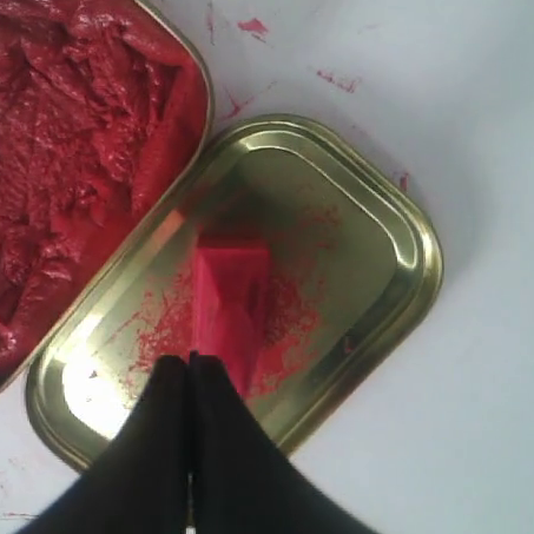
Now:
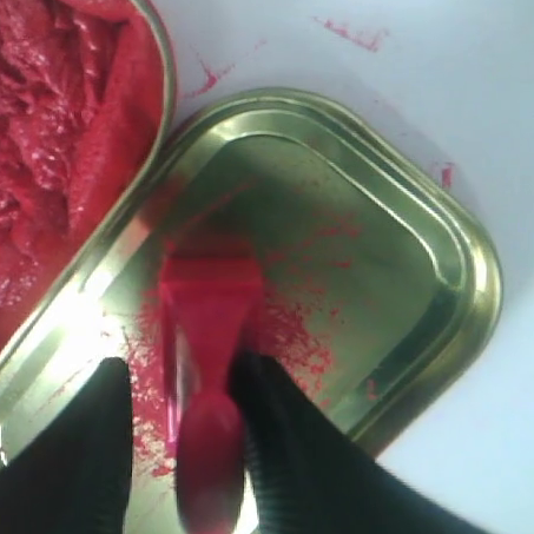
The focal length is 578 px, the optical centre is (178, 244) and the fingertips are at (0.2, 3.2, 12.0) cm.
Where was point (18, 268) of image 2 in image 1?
[94, 236]
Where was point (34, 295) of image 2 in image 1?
[104, 256]
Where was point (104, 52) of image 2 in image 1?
[164, 86]
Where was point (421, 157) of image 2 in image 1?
[385, 168]
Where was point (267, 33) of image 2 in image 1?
[276, 77]
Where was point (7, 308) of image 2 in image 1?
[84, 265]
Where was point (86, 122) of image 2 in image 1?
[148, 134]
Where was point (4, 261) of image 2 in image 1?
[84, 230]
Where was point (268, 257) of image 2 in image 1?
[273, 238]
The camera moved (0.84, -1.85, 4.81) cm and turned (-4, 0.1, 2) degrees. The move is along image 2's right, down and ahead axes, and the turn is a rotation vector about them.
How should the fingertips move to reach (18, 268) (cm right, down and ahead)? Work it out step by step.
Match in image 1: (94, 236)
Lens distortion: small
Without the rotation = (94, 236) rotated by (4, -0.1, -2) degrees = (92, 199)
Parallax in x = 92 - 18 = 74 px
Pixels from centre = 92 - 178 = -86 px
Depth = (focal length · move right - pixels from centre · move ahead) / parallax = (578 · 0.84 - (-86) · 4.81) / 74 = (485.52 - (-413.66)) / 74 = 899.18 / 74 = 12.2 cm
Right of the camera = (x - centre x) · depth / focal length = (18 - 178) · 12.2 / 578 = -3.4 cm
Down from the camera = (y - centre y) · depth / focal length = (268 - 244) · 12.2 / 578 = 0.5 cm
From the fingertips = (right, down, depth) - fingertips = (-3.4, 0.5, 12.2) - (0.2, 3.2, 12.0) = (-3.6, -2.7, 0.2) cm
Would the fingertips close on that exact spot? no
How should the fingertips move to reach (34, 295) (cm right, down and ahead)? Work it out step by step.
Match in image 1: (104, 256)
Lens distortion: small
Without the rotation = (104, 256) rotated by (4, -0.1, -2) degrees = (103, 218)
Parallax in y = 218 - 295 = -77 px
Pixels from centre = 218 - 244 = -26 px
Depth = (focal length · move down - pixels from centre · move ahead) / parallax = (578 · (-1.85) - (-26) · 4.81) / (-77) = (-1069.3 - (-125.06)) / (-77) = -944.24 / (-77) = 12.3 cm
Right of the camera = (x - centre x) · depth / focal length = (34 - 178) · 12.3 / 578 = -3.1 cm
Down from the camera = (y - centre y) · depth / focal length = (295 - 244) · 12.3 / 578 = 1.1 cm
From the fingertips = (right, down, depth) - fingertips = (-3.1, 1.1, 12.3) - (0.2, 3.2, 12.0) = (-3.3, -2.1, 0.3) cm
Would the fingertips close on that exact spot? no
